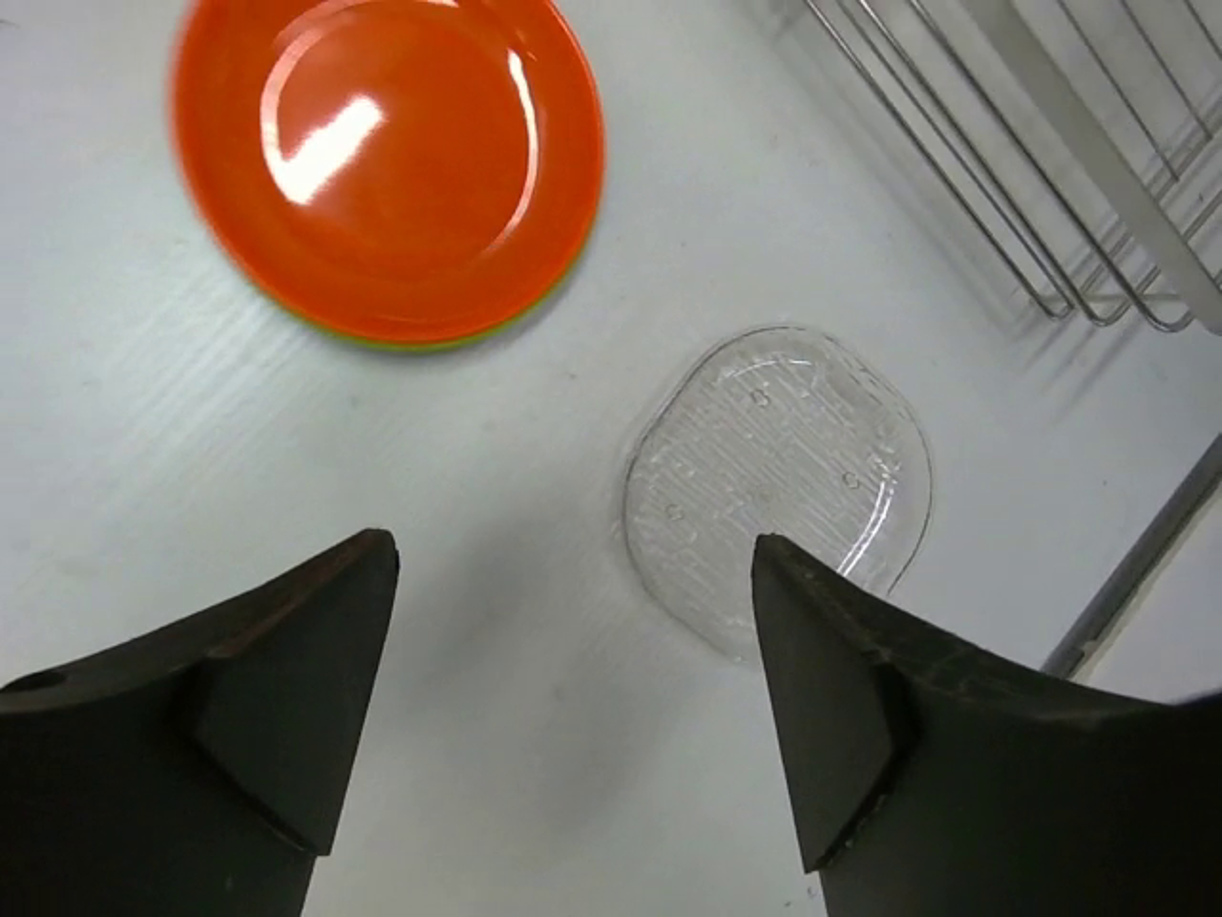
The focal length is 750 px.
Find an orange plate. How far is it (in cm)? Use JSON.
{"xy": [392, 157], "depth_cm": 28.2}
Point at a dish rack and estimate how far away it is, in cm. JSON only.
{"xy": [1062, 115], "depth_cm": 25.1}
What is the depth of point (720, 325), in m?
0.336
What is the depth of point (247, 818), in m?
0.090
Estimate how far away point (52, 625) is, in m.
0.277
